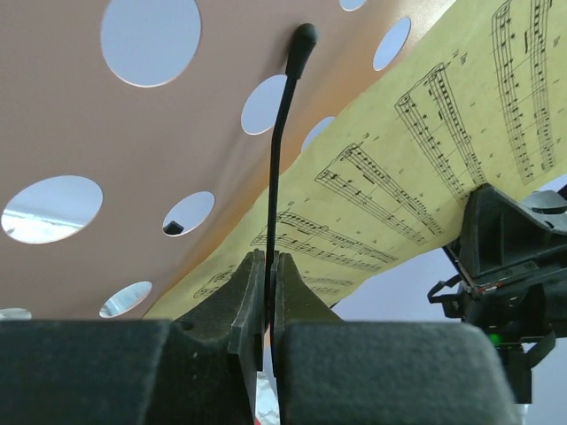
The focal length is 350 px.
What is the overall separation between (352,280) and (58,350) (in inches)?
10.10

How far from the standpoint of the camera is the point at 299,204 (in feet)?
0.485

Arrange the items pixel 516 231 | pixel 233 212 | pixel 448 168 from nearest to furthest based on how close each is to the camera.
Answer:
pixel 233 212 < pixel 448 168 < pixel 516 231

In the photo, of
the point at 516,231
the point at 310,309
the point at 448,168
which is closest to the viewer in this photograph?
the point at 310,309

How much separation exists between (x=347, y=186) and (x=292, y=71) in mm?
68

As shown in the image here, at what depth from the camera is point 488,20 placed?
0.390 ft

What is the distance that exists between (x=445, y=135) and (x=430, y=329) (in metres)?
0.147

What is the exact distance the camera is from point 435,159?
0.561 ft

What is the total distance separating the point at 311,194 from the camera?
14.7 cm

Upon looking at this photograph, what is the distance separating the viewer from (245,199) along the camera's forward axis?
0.136 metres

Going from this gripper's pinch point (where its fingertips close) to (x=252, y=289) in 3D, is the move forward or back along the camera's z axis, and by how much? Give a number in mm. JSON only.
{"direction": "back", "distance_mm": 48}

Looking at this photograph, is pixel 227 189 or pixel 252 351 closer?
pixel 252 351

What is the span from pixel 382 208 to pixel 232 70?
123 millimetres

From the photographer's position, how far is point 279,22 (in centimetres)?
8.6

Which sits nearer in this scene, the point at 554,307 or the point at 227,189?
the point at 227,189

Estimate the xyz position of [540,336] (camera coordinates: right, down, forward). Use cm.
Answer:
(24.6, 11.5, 33.2)

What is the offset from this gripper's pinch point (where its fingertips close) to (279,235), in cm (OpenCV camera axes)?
(0.3, -1.0, 1.7)

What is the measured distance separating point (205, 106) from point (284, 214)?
7.2 cm

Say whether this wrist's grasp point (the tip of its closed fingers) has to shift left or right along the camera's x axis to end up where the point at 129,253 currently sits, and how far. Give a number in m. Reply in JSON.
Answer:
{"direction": "left", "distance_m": 0.045}

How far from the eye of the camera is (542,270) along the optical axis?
0.277m

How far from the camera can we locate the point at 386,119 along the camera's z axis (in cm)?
13.6

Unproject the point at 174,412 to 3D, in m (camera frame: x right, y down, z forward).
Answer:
(-0.014, 0.024, 0.043)

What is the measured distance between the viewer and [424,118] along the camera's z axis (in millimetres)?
144

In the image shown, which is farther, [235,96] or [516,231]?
[516,231]

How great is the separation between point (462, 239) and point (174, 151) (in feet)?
0.793

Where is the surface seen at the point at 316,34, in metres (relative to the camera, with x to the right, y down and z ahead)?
(0.008, -0.049, 0.093)

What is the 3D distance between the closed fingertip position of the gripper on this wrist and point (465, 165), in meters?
0.122
